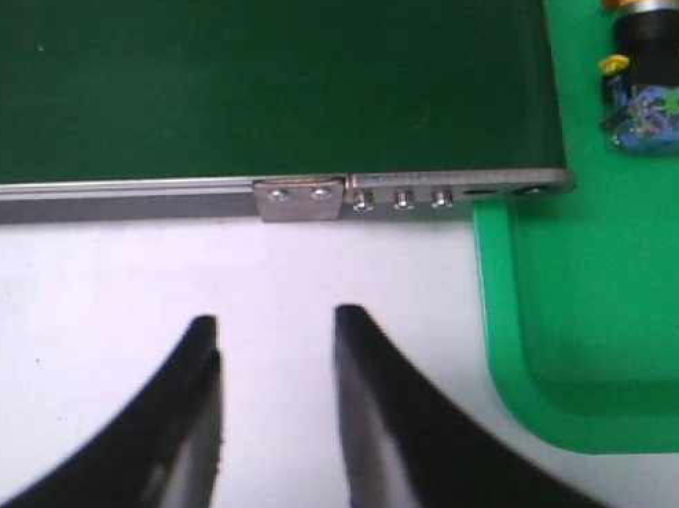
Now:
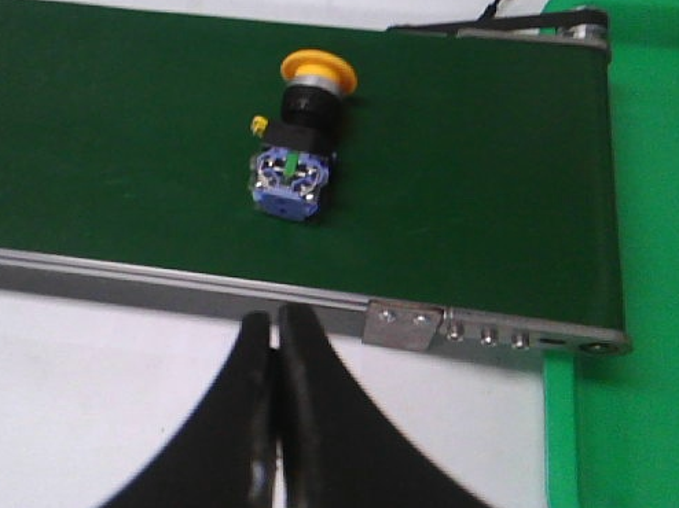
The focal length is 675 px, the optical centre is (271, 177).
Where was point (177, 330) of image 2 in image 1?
[39, 242]
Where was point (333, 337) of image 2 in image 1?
[230, 222]
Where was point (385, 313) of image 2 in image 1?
[275, 193]
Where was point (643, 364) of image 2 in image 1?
[587, 191]
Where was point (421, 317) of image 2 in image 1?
[319, 191]
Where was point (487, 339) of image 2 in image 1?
[401, 203]
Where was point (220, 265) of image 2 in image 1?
[54, 166]
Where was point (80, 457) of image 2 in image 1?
out of view
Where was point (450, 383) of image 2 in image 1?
[370, 250]
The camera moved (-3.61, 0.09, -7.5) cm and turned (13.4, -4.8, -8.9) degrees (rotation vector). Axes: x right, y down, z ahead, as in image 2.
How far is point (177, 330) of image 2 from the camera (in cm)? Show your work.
Match in image 1: (39, 242)
Lens distortion: small
With the camera's turn undone = (39, 242) rotated by (-13.4, 4.8, 8.9) degrees = (72, 370)
Parallax in x = 72 − 177 = -105 px
Pixels from centre = 72 − 271 = -199 px
Depth = (focal length × move right − pixels from centre × move ahead) / parallax = (675 × (-3.61) − (-199) × (-7.5)) / (-105) = (-2436.75 − 1492.5) / (-105) = -3929.25 / (-105) = 37.4 cm
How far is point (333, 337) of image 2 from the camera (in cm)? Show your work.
Match in image 1: (230, 222)
Lens distortion: small
With the camera's turn undone = (230, 222) rotated by (-13.4, 4.8, 8.9) degrees = (267, 382)
Parallax in x = 267 − 333 = -66 px
Pixels from centre = 267 − 271 = -4 px
Depth = (focal length × move right − pixels from centre × move ahead) / parallax = (675 × (-3.61) − (-4) × (-7.5)) / (-66) = (-2436.75 − 30) / (-66) = -2466.75 / (-66) = 37.4 cm
